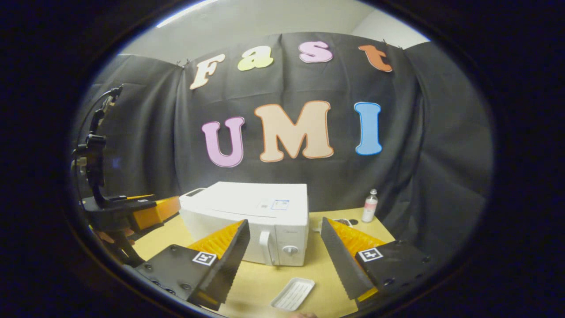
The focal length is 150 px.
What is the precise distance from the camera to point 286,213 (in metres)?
0.353

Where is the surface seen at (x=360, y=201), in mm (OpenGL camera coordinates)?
(435, -250, -687)

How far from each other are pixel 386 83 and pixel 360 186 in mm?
723

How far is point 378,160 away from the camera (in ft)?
2.079

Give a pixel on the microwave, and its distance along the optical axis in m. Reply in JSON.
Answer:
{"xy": [257, 203], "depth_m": 0.421}

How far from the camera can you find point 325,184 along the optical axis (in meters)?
0.696

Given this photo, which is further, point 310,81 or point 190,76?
point 190,76

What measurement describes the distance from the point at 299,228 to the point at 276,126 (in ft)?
1.718

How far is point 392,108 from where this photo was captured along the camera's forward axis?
560 millimetres

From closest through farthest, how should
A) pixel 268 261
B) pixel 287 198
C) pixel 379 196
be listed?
pixel 268 261 < pixel 287 198 < pixel 379 196

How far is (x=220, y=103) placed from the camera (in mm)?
690

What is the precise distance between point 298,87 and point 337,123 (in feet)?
0.926

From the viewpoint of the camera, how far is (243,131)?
2.279ft

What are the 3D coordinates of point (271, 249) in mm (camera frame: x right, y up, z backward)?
(-34, -277, -325)

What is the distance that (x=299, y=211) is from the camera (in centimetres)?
36.0

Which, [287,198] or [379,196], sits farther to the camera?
[379,196]

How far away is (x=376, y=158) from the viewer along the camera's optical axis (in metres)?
0.635

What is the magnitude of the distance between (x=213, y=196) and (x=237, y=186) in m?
0.135
